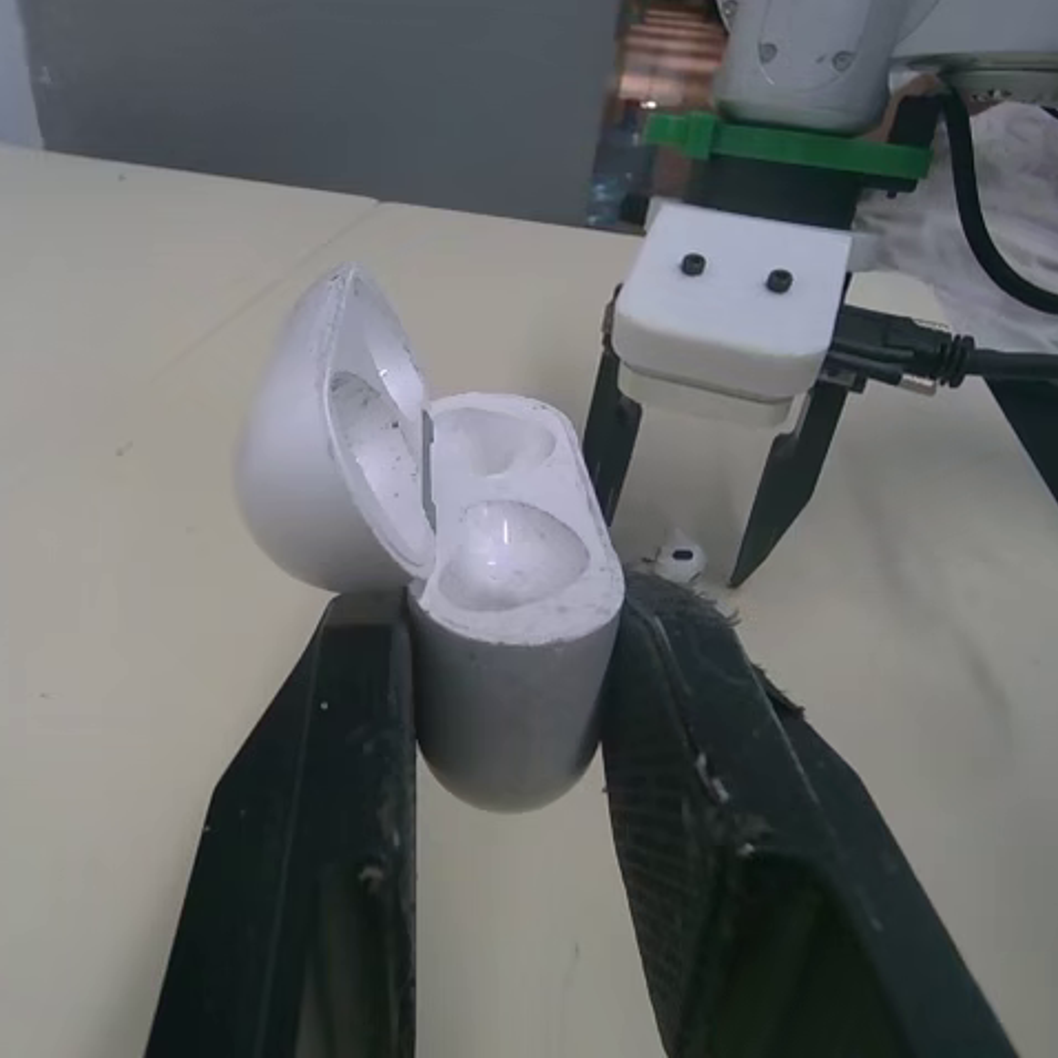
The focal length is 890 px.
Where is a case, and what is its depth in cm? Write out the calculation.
Position in the image: (490, 594)
Endpoints: (288, 321), (595, 718)
Size in pixels = √((595 - 288)² + (718 - 321)²) = 502 px
True size ≈ 4.8 cm
Depth = focal length · true size / size in pixels = 890 · 4.8 / 502 = 8.5 cm
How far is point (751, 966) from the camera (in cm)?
6.2
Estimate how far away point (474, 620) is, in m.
0.08
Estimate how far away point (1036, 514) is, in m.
0.34
